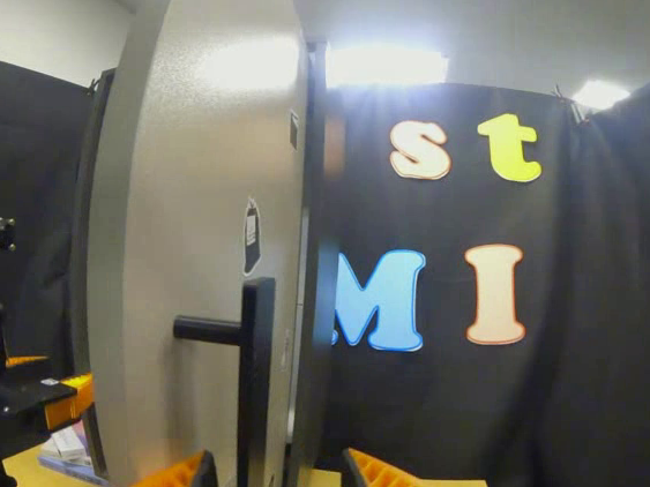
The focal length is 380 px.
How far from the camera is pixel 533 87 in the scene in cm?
114.8

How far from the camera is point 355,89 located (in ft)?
4.18

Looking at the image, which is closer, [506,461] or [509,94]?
[506,461]

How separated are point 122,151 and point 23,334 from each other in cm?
91.4

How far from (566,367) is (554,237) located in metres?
0.43

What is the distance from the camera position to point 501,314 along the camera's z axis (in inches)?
36.15

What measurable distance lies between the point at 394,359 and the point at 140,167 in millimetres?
919

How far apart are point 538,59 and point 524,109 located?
0.35 meters

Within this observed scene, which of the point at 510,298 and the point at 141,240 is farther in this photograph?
the point at 510,298

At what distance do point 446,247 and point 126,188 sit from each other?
98.6 centimetres

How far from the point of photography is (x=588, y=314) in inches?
31.90

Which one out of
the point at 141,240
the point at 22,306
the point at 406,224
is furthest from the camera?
the point at 406,224

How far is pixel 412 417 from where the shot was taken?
2.832 ft

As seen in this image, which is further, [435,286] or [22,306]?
[435,286]

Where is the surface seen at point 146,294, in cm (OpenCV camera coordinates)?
(-6.6, 2.1, 12.5)

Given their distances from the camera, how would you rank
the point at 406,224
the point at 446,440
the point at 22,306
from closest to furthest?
the point at 22,306, the point at 446,440, the point at 406,224

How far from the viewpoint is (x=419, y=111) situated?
119.3cm

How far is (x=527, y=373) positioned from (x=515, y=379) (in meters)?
0.04

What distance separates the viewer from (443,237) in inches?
40.14

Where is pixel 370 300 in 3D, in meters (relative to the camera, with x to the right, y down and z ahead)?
(0.123, 0.172, 0.980)

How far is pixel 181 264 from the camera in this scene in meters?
0.15

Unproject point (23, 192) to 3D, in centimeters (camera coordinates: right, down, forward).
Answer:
(-76.9, -18.8, 72.1)

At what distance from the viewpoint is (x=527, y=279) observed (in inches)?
36.94
